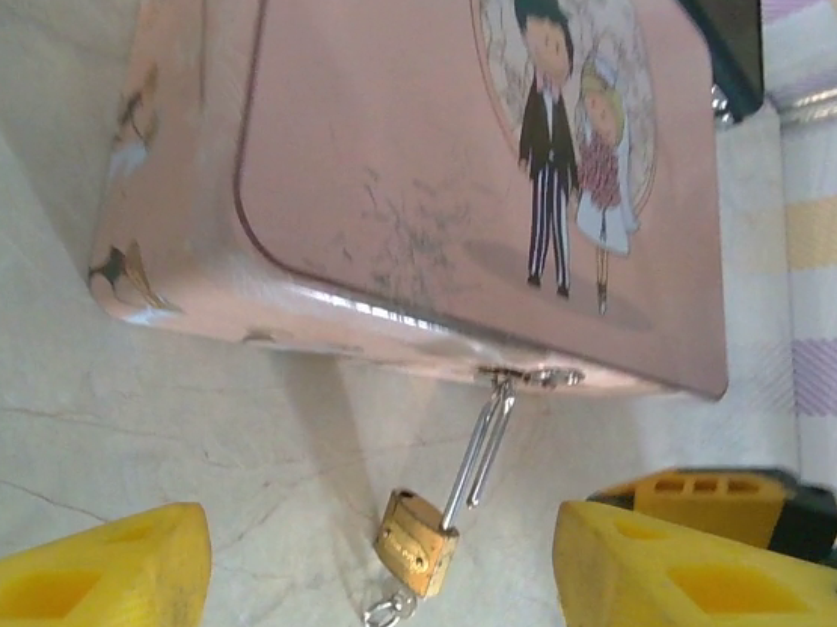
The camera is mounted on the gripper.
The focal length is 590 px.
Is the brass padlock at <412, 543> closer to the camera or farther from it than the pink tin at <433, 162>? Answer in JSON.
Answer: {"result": "farther"}
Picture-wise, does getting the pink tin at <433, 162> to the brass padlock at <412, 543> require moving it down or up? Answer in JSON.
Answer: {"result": "down"}
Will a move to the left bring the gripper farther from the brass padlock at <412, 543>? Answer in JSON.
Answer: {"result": true}
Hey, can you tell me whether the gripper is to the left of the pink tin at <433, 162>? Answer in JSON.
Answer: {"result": true}
